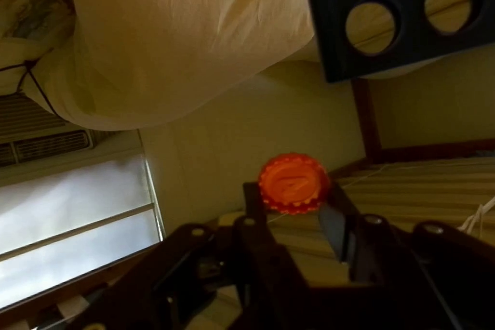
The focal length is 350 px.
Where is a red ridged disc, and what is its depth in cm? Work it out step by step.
Pixel: (292, 182)
Edges: (294, 152), (294, 214)
Apparent size = 214 - 152 = 62 px
True size ≈ 2.6 cm
Distance = focal length * true size / apparent size = 350 * 2.6 / 62 = 14.7 cm
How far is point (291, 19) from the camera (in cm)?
50.6
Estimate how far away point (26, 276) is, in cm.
110.3
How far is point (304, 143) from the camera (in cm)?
180.8
